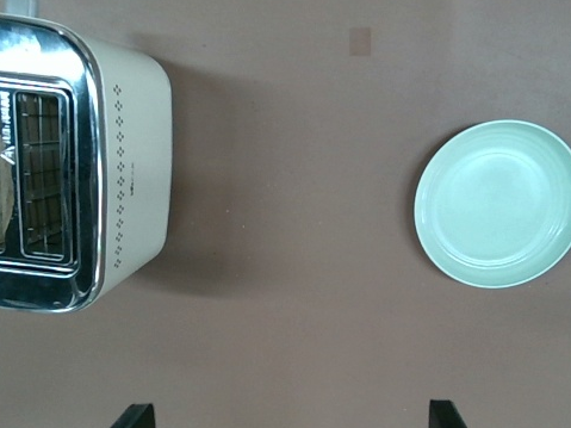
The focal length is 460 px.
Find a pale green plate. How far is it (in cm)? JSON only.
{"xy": [500, 209], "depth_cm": 55.1}
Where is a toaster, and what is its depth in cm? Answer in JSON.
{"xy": [78, 106], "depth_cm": 36.6}
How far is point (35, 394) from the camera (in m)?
0.646
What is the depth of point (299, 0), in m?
0.509
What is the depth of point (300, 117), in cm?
54.0
